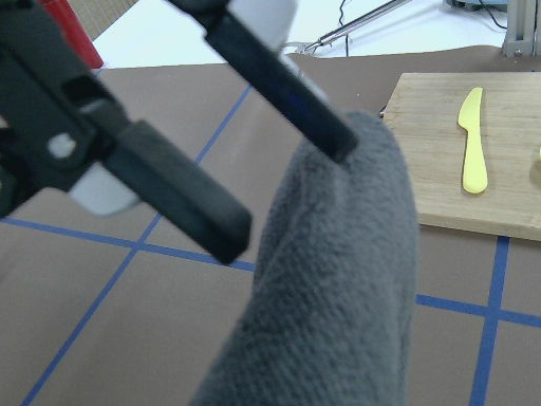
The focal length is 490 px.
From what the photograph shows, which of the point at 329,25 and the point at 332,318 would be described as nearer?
the point at 332,318

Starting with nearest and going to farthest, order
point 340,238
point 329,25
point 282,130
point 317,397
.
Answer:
point 317,397 → point 340,238 → point 282,130 → point 329,25

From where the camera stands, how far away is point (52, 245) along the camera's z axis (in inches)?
25.66

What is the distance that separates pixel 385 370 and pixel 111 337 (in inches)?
17.32

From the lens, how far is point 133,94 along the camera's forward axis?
0.89 m

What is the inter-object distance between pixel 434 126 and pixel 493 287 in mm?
212

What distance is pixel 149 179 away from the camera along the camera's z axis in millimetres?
130

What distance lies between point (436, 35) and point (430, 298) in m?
0.65

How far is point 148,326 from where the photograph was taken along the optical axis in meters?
0.51

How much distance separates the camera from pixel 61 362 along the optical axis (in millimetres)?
508

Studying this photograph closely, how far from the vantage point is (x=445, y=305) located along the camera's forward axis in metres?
0.42

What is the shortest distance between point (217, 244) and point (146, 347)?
0.39 metres

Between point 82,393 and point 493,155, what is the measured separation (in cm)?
47.2

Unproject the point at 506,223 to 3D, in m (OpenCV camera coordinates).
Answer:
(0.212, 0.019, 0.438)

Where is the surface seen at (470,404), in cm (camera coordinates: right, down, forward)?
(14.8, 14.9, 35.8)

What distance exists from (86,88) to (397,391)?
0.386 feet

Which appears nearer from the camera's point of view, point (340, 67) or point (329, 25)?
point (340, 67)

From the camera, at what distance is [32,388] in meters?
0.49

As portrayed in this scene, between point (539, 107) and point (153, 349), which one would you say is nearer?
point (153, 349)

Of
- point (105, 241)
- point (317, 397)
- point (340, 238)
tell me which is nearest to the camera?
point (317, 397)

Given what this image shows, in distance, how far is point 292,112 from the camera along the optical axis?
12.9 centimetres

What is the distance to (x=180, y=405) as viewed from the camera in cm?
43.1

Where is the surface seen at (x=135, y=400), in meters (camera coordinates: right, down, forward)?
(-0.125, 0.182, 0.449)
